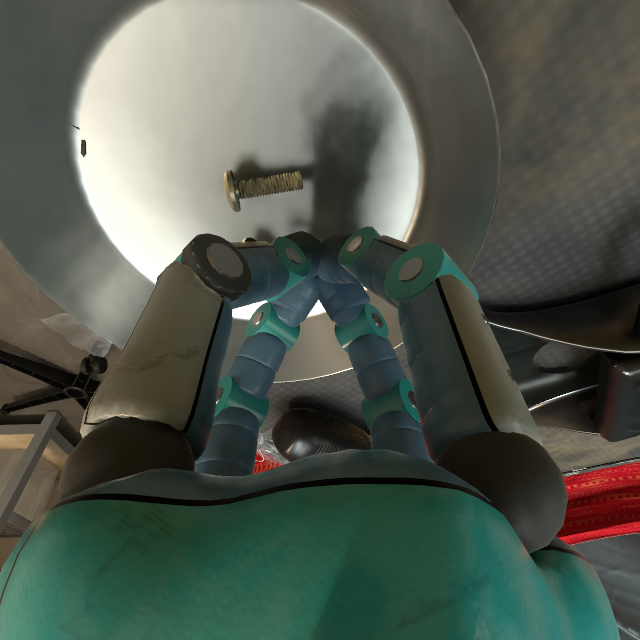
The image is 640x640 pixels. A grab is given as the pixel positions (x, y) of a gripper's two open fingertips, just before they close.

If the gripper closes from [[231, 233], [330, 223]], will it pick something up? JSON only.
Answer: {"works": false, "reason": "misses"}

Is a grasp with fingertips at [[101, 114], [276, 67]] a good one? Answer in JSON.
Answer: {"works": false, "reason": "misses"}

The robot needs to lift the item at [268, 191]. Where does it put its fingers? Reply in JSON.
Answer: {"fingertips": [[193, 179], [339, 181]]}

